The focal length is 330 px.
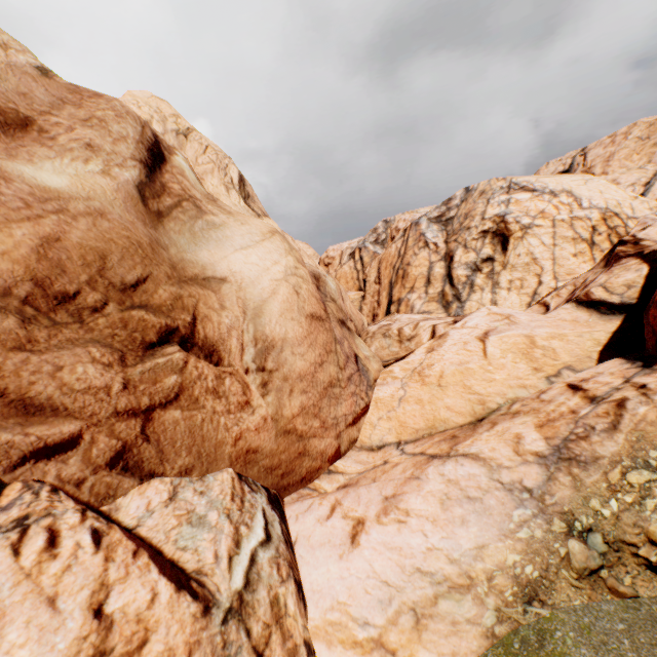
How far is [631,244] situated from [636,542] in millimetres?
10323

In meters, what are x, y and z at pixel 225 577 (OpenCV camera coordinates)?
(-1.57, 3.79, 5.00)

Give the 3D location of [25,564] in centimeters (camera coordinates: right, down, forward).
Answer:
(-356, 277, 386)

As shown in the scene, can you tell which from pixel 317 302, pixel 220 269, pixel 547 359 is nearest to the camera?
pixel 220 269

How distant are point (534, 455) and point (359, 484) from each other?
4.09 meters

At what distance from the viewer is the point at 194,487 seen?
6.35m

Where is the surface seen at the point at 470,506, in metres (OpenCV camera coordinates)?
(2.99, 3.75, 6.91)

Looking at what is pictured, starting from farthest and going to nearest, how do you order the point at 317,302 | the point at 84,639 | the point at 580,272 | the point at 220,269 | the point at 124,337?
the point at 580,272
the point at 317,302
the point at 220,269
the point at 124,337
the point at 84,639

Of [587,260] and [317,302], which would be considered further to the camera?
[587,260]

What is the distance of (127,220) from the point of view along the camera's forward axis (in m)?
6.48

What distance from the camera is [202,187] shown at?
29.6 ft

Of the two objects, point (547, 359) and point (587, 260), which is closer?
point (547, 359)

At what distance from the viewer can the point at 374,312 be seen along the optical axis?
106 feet

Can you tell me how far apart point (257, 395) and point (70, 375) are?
3360 mm

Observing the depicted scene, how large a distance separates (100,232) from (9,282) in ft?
5.60

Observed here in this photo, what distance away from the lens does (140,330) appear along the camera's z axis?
590 centimetres

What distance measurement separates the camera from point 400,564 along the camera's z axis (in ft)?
20.0

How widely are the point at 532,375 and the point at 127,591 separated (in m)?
10.5

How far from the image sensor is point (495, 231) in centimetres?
2239

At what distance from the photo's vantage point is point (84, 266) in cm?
558

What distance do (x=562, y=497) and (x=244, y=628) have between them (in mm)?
5899

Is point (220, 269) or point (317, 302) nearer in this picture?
point (220, 269)

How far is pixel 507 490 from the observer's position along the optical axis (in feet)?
22.1
